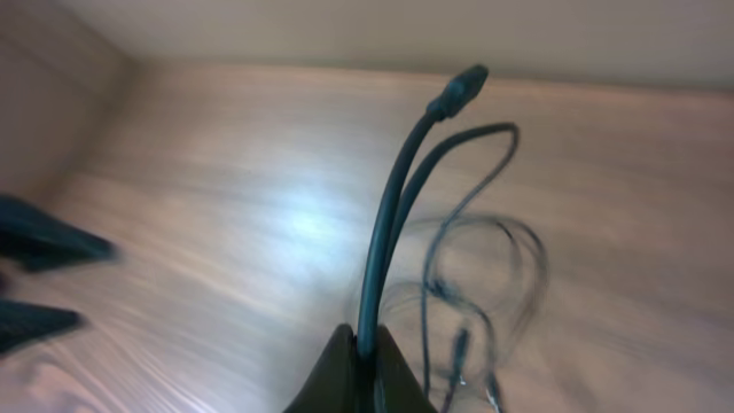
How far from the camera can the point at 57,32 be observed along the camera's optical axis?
71.1 cm

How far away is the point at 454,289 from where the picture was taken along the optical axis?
418mm

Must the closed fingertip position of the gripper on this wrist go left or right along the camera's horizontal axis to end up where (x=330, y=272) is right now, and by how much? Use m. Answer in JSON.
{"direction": "left", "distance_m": 0.042}

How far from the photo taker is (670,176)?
37.7 centimetres

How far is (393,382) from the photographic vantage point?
0.063 meters

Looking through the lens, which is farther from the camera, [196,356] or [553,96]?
[196,356]

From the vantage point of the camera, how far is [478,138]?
0.468 meters

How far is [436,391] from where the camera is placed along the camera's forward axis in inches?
15.37

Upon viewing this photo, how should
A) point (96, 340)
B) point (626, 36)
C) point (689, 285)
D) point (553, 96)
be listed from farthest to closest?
1. point (96, 340)
2. point (553, 96)
3. point (626, 36)
4. point (689, 285)

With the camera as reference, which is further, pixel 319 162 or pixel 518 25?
pixel 319 162

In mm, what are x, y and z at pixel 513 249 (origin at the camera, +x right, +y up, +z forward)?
(165, -48, 410)

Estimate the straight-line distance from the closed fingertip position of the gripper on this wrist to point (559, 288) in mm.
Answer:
354

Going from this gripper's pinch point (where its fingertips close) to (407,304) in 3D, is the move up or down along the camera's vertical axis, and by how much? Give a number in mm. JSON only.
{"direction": "down", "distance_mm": 80}

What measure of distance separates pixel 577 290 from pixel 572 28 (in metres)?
0.270

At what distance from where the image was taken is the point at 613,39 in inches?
14.79

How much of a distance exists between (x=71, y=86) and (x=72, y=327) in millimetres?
740

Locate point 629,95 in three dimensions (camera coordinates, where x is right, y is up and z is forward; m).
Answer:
(0.301, 0.125, 0.418)

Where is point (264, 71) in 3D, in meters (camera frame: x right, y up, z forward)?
(-0.176, 0.239, 0.660)

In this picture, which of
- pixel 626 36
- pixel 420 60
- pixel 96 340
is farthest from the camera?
pixel 96 340

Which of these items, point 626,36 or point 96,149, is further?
point 96,149

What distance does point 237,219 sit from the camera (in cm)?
56.9

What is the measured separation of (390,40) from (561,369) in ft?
1.418

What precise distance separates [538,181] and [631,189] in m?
0.090

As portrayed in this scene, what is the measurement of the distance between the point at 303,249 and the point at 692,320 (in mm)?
421

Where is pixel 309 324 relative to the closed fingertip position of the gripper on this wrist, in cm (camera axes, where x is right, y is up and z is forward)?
(-6.8, -11.4, 37.4)

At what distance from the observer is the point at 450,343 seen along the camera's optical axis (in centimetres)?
40.1

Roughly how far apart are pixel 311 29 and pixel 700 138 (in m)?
0.482
